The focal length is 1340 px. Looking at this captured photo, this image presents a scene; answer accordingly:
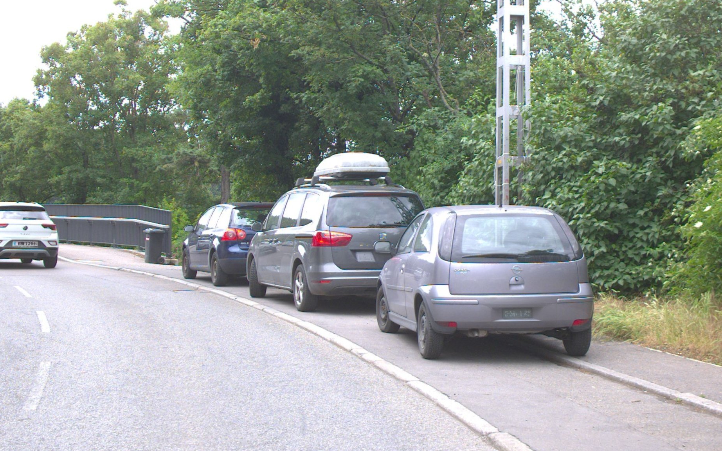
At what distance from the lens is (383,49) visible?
21455 millimetres

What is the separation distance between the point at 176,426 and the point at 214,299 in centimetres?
1195

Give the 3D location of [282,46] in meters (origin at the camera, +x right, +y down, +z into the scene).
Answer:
(-1.46, -3.32, 25.05)

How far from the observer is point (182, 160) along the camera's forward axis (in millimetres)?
48821

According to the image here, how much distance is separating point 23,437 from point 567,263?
17.7 feet

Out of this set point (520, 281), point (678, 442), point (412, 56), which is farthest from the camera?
point (412, 56)

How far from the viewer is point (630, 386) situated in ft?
36.2

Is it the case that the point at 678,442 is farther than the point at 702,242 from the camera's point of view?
No

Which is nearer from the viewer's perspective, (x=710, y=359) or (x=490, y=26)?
(x=710, y=359)

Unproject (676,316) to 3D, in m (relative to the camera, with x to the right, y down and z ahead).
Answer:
(3.11, 0.89, 13.24)

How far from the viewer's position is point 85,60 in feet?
163

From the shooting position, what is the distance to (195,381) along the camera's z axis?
37.8 feet

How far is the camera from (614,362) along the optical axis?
12337 mm

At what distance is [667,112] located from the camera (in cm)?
1505

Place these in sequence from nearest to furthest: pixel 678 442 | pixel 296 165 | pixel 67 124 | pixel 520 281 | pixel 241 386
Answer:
pixel 678 442 → pixel 241 386 → pixel 520 281 → pixel 296 165 → pixel 67 124

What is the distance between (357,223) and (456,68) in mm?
7025

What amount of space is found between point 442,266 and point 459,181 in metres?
7.61

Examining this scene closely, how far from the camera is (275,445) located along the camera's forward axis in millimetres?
8461

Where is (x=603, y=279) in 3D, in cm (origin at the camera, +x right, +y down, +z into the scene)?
(275, 61, 1524)

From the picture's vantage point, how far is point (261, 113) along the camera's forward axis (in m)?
31.0

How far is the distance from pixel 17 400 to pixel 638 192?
7788mm

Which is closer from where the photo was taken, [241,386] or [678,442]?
[678,442]

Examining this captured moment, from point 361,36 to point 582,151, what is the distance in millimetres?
5751
